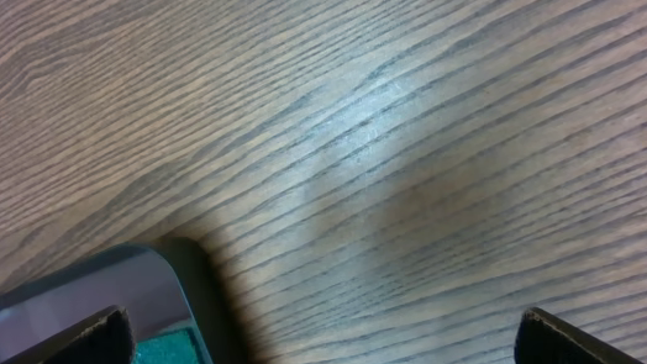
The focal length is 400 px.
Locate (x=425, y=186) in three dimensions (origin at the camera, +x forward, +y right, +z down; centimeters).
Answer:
(20.2, 5.1, 0.3)

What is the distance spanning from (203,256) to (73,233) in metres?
0.088

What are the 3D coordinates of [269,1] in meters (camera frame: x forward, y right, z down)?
(0.206, -0.028, -0.093)

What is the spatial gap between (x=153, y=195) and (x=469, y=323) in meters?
0.187

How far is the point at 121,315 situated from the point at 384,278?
0.473ft

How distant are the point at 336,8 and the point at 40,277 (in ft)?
0.801

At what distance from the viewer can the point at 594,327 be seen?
0.195m

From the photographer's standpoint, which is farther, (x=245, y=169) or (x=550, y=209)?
(x=245, y=169)

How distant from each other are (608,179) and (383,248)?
0.111 meters

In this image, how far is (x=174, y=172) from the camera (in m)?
0.227

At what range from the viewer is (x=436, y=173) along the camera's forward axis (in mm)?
201

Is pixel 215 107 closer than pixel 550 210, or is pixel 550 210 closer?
pixel 550 210

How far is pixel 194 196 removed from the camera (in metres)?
0.226

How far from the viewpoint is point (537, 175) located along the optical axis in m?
0.192

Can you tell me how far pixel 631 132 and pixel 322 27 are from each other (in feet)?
0.504

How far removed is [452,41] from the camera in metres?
0.193

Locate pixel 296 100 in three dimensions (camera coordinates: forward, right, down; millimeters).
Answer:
(209, -14, -43)

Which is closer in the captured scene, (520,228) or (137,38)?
(520,228)

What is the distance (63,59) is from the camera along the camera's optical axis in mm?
232

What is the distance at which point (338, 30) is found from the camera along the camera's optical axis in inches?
7.94

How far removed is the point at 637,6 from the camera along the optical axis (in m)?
0.177
